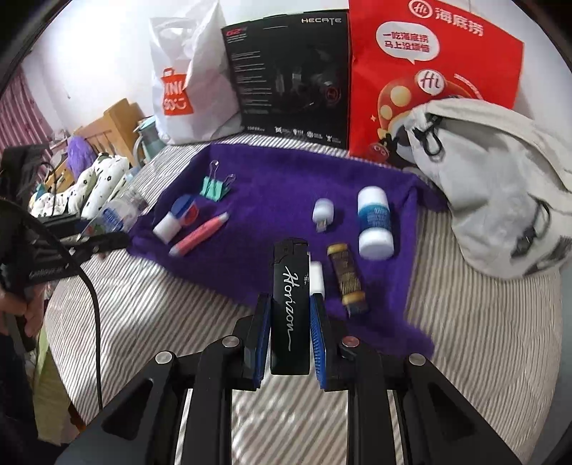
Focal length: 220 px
Q: please estimate depth for the spot at pixel [276, 230]
I need it in inches.
A: The distance between the lens and the spot at pixel [276, 230] is 10.1 inches.
Q: i need the depth for the spot at pixel [473, 195]
I need it in inches.
A: Relative to the camera, the spot at pixel [473, 195] sits at a depth of 6.3 inches.
Q: How far does the spot at pixel [445, 139] sit from the spot at pixel [274, 349]? I need it in inches.
A: Taking depth into account, the spot at pixel [274, 349] and the spot at pixel [445, 139] are 9.2 inches apart.
Q: Note to self: check how much farther the spot at pixel [445, 139] is from the camera than the spot at pixel [274, 349]. I need it in inches.
A: Measured from the camera, the spot at pixel [445, 139] sits behind the spot at pixel [274, 349] by 2.1 inches.
Q: Say which is more distant from the camera: the spot at pixel [395, 91] or the spot at pixel [292, 89].
A: In terms of distance to the camera, between the spot at pixel [395, 91] and the spot at pixel [292, 89] the larger belongs to the spot at pixel [292, 89].
